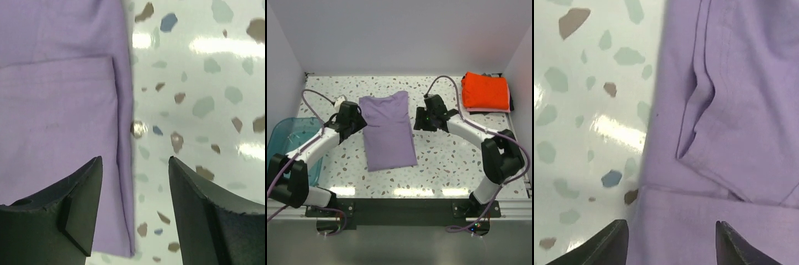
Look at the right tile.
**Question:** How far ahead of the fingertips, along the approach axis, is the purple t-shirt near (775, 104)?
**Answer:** Approximately 149 mm.

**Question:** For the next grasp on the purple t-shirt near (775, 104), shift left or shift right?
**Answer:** Right, I think.

